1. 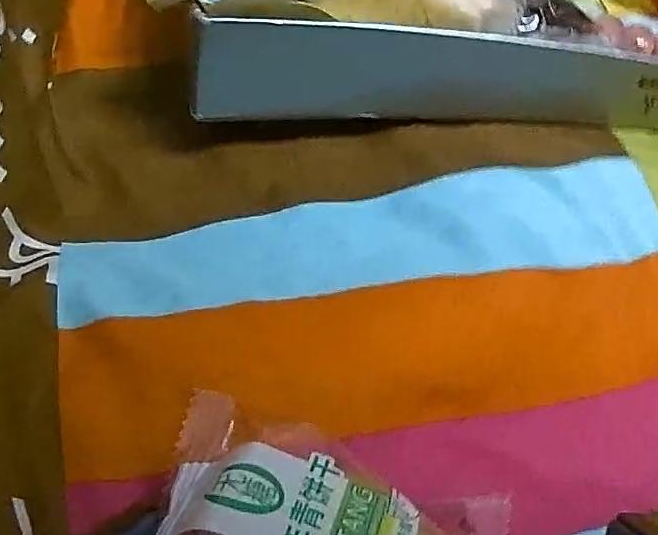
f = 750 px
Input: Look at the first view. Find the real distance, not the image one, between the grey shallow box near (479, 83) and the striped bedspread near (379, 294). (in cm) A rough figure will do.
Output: roughly 8 cm
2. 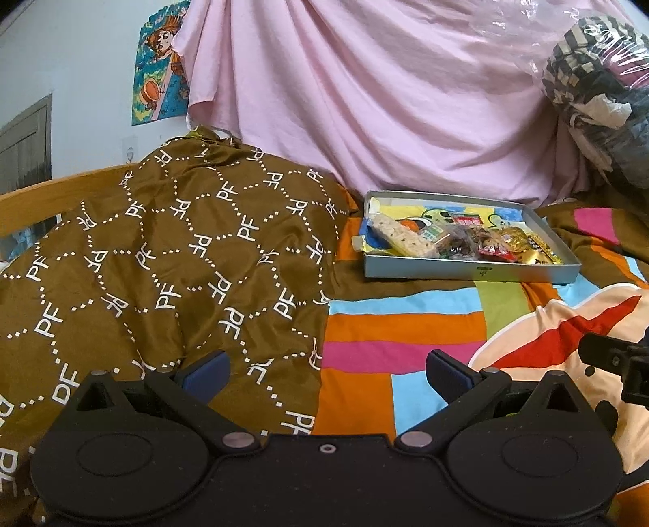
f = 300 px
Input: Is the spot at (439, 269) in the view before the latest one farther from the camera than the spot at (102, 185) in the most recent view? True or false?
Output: false
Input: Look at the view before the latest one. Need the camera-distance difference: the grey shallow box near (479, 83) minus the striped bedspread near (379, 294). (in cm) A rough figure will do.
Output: roughly 4 cm
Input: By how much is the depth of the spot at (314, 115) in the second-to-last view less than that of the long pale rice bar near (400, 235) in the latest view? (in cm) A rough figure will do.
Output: 19 cm
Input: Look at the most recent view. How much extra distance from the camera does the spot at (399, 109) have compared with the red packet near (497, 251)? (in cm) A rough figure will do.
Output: roughly 16 cm
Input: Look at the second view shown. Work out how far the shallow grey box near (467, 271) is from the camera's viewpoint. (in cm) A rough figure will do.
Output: roughly 38 cm
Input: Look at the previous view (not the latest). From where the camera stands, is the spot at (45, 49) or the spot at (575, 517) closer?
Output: the spot at (575, 517)
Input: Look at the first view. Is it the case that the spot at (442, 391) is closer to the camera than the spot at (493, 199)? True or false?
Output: true
